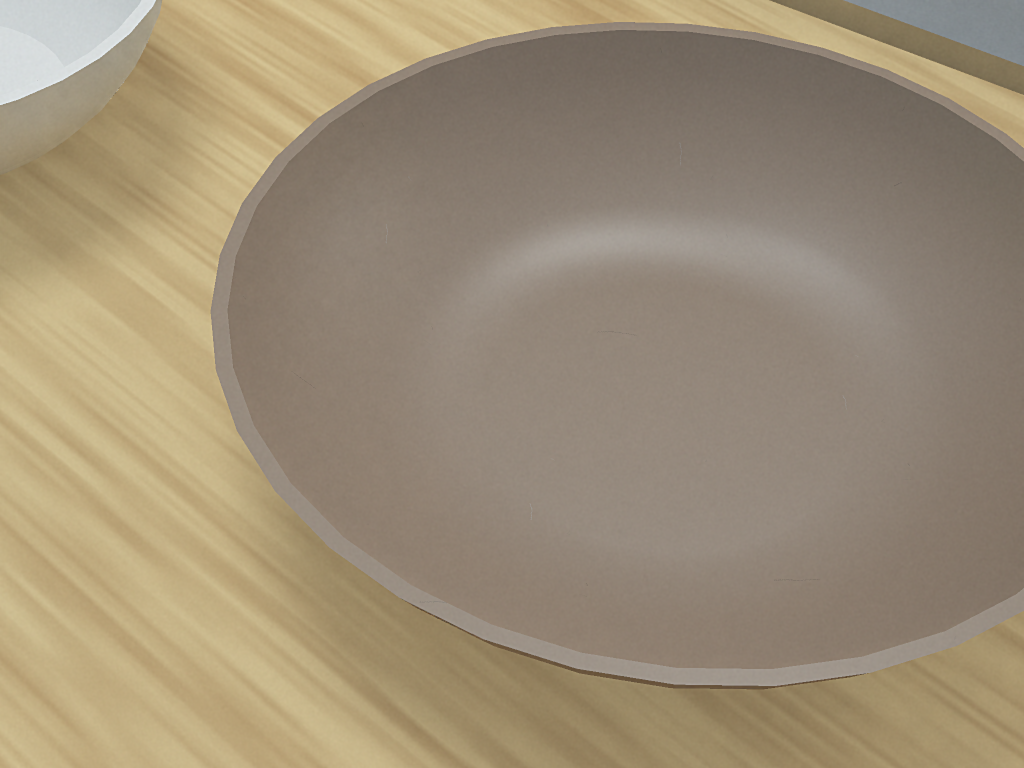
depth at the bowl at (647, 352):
0.348 meters
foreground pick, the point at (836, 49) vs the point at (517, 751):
the point at (517, 751)
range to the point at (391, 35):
0.428 meters
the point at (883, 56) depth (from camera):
0.429 meters
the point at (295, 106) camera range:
0.407 meters
